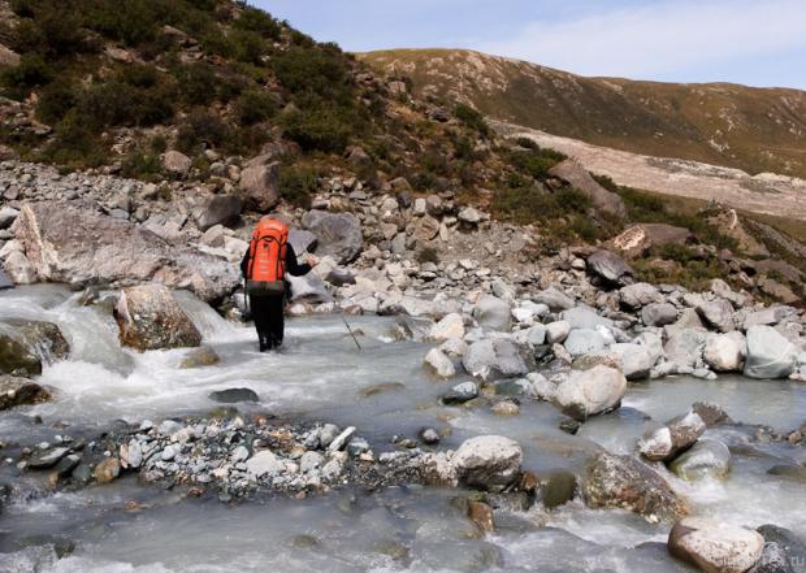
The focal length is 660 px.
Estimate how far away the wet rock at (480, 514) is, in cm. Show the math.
Endpoints: (483, 501), (483, 532)
Actual size ≈ 27.4 cm
Size in the image = 532 − 501 = 31 px
Depth = focal length × actual size ÷ size in the image = 660 × 27.4 ÷ 31 = 583.4 cm
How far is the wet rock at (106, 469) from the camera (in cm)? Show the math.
Endpoints: (94, 469), (121, 469)
Actual size ≈ 26.2 cm
Size in the image = 121 − 94 = 27 px
Depth = focal length × actual size ÷ size in the image = 660 × 26.2 ÷ 27 = 640.4 cm
